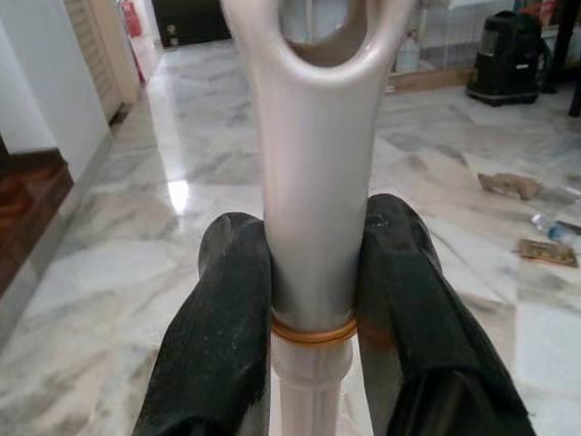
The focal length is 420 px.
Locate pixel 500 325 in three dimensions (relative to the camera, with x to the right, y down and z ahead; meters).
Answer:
(0.495, 0.254, 0.998)

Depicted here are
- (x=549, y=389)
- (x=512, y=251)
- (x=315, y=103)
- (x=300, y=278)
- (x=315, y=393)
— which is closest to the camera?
(x=315, y=103)

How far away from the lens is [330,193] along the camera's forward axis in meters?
0.074

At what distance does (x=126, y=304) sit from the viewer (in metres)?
1.169

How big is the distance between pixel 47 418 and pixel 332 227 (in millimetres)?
1080

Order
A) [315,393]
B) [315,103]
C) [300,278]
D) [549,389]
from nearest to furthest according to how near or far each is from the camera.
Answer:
[315,103] → [300,278] → [315,393] → [549,389]

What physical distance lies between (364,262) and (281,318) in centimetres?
2.1

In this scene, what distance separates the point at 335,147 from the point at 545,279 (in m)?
1.243

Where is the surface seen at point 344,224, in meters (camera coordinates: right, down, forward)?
(0.010, 0.001, 0.079)

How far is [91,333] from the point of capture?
1092 millimetres

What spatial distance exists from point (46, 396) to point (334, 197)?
1123 mm

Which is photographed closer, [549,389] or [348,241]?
[348,241]

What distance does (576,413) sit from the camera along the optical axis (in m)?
0.834

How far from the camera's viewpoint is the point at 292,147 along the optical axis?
0.069 metres

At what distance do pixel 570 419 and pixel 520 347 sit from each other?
0.158 metres

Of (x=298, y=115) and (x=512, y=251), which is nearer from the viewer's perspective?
(x=298, y=115)

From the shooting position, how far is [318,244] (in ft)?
0.261

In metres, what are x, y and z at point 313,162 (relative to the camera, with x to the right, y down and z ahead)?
(0.004, -0.009, 0.069)

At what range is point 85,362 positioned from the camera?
40.00 inches

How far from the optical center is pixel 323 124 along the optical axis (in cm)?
6.5

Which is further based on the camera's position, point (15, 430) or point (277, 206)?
point (15, 430)

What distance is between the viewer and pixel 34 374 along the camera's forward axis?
1.002 metres

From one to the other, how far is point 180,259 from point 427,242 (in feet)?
4.202
